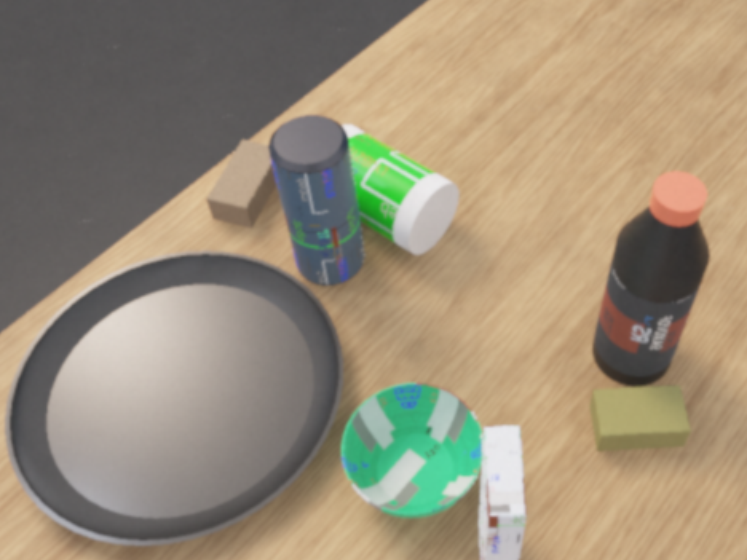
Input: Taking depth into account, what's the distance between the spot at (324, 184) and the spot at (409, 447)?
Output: 18 cm
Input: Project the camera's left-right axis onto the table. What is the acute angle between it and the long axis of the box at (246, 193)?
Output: 70 degrees
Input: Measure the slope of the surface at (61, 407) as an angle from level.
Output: 0 degrees
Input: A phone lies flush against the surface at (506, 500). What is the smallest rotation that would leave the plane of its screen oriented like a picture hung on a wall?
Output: 90 degrees
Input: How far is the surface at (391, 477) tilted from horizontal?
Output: 0 degrees
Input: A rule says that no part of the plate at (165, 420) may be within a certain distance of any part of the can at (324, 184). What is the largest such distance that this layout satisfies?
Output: 1 cm
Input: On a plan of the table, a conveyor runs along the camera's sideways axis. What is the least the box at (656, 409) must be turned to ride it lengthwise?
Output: 0 degrees
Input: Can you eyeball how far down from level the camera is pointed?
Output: 54 degrees
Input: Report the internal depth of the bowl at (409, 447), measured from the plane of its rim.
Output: 4 cm
